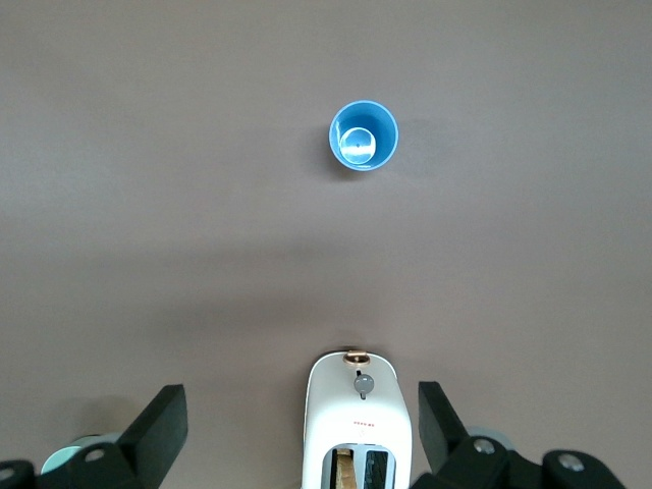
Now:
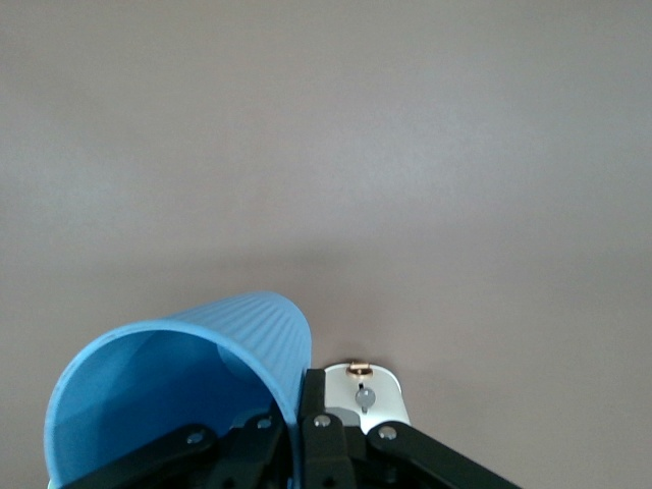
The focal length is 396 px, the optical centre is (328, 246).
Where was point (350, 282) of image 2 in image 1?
[349, 271]
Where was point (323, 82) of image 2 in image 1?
[325, 69]
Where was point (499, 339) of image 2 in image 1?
[494, 329]
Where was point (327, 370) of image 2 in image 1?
[324, 357]
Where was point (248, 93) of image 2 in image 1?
[249, 78]
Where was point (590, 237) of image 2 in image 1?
[584, 230]
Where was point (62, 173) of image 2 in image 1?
[57, 156]
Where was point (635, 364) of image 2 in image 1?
[623, 354]
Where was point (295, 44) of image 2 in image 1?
[298, 30]
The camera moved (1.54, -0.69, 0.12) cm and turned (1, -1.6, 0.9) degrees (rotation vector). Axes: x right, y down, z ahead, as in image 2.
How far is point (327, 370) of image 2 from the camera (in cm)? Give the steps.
In image 1: (324, 357)
Lens distortion: small
With the camera's turn undone = (324, 357) rotated by (-1, 1.6, -0.9) degrees = (337, 364)
Parallax in x = 337 - 327 = 10 px
Pixels from centre = 337 - 328 = 9 px
Depth = (focal length * move right - pixels from centre * move ahead) / parallax = (396 * 1.54 - 9 * 0.12) / 10 = (609.84 - 1.08) / 10 = 608.76 / 10 = 60.9 cm
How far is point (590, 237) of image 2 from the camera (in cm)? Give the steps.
In image 1: (584, 230)
Lens distortion: small
With the camera's turn undone = (584, 230) rotated by (-1, 1.6, -0.9) degrees = (600, 233)
Parallax in x = 600 - 590 = 10 px
Pixels from centre = 600 - 328 = 272 px
Depth = (focal length * move right - pixels from centre * move ahead) / parallax = (396 * 1.54 - 272 * 0.12) / 10 = (609.84 - 32.64) / 10 = 577.2 / 10 = 57.7 cm
